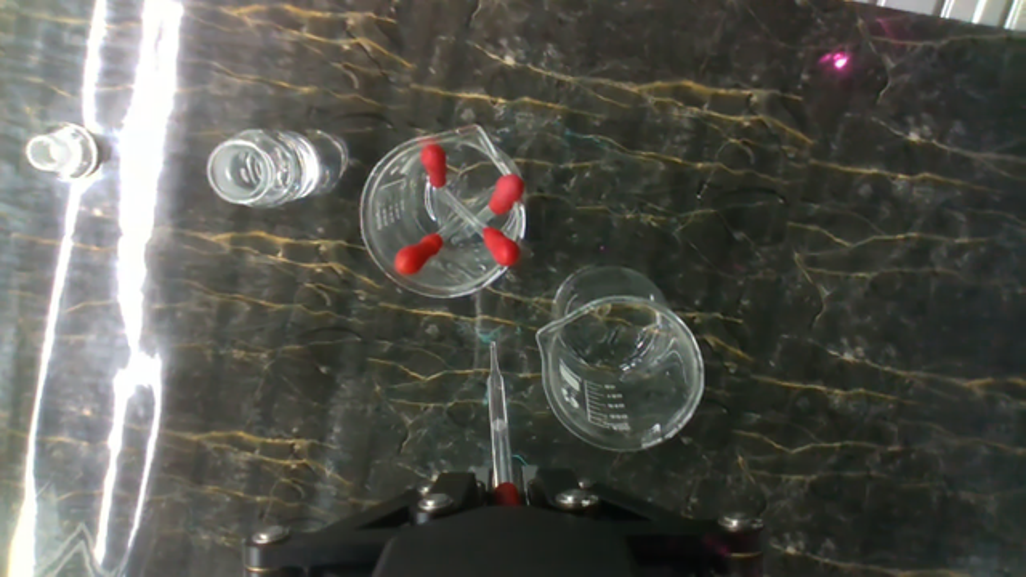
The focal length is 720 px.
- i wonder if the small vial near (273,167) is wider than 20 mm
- Yes
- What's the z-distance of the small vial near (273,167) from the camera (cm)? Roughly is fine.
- 41 cm
